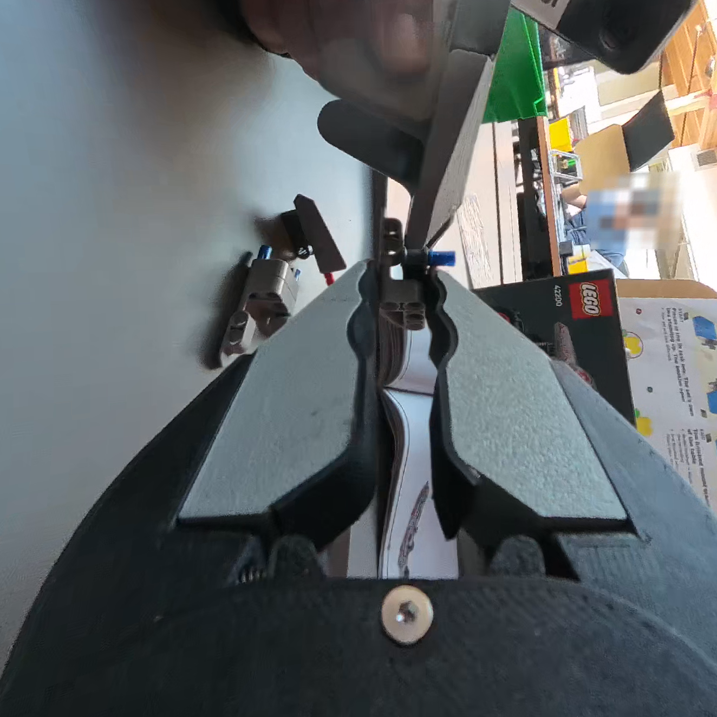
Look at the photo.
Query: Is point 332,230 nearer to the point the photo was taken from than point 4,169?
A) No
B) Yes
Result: A)
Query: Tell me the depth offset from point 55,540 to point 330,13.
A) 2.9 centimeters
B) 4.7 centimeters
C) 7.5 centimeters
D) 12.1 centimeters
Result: A)
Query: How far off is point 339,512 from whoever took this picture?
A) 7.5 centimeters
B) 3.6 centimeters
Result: A)
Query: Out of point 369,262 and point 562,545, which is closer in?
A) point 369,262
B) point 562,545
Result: B)
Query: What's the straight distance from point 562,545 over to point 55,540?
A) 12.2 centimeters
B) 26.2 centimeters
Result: A)
